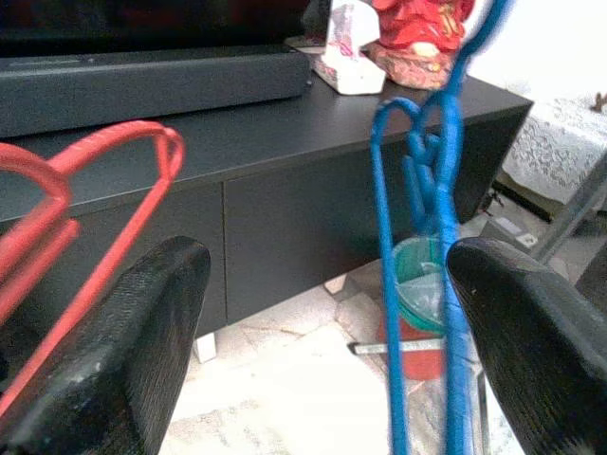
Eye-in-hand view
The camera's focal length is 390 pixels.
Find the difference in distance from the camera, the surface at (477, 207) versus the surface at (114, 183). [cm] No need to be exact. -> 58 cm
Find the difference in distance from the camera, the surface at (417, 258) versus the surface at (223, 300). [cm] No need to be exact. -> 24 cm
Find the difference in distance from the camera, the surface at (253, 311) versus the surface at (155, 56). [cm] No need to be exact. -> 14 cm
